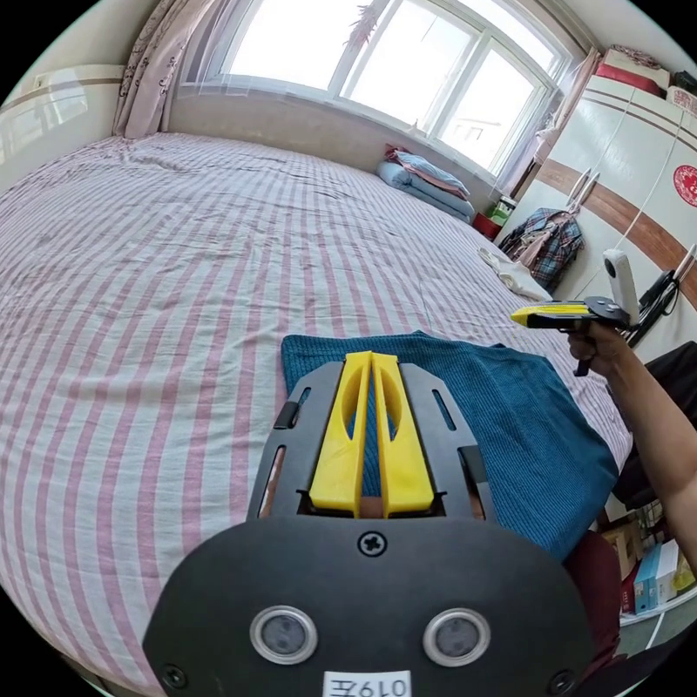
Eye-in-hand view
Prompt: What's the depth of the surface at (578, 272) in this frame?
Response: approx. 164.3 centimetres

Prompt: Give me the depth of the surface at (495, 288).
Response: approx. 95.2 centimetres

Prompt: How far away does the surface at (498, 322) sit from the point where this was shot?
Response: approx. 72.6 centimetres

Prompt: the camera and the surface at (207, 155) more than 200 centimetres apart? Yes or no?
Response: no

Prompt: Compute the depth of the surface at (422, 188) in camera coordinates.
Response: approx. 177.2 centimetres

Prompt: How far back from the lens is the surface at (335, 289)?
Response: approx. 52.2 centimetres

